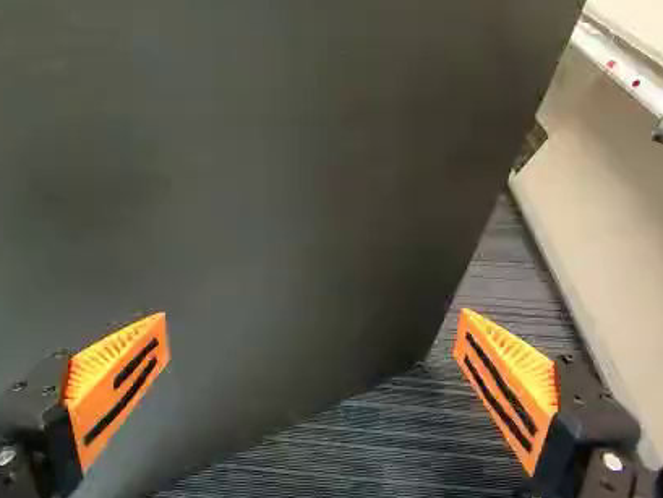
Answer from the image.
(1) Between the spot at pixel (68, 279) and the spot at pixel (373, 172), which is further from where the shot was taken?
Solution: the spot at pixel (373, 172)
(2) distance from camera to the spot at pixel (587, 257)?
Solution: 1258 millimetres
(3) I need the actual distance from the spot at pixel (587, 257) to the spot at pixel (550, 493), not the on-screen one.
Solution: 1348 millimetres
